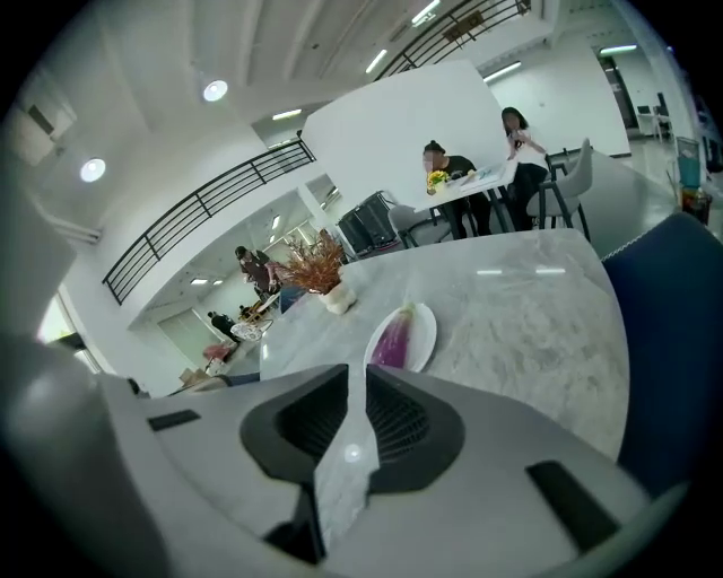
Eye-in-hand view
**Question:** What's nearer the camera in this picture, the plate seen at x=428, y=326 or pixel x=304, y=339?
**Answer:** the plate seen at x=428, y=326

**Question:** Between the plate seen at x=428, y=326 and pixel x=437, y=227, how far is it?
**Answer:** 159.8 centimeters

**Question:** Does the gap between the lens and pixel x=437, y=227 exceed 200 centimeters? (yes/no)
**Answer:** no

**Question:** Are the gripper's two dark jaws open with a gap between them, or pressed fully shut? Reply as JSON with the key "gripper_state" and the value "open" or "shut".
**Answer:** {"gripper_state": "open"}

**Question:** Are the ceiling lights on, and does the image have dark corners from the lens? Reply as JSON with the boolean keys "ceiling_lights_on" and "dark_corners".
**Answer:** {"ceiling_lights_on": true, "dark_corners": true}

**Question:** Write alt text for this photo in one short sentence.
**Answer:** A fisheye view from above a gripper shows a marbled table in a bright, white-walled room, with people at another table in the background.

**Question:** What's the camera depth reading for pixel x=391, y=155?
**Answer:** 273.2 centimeters

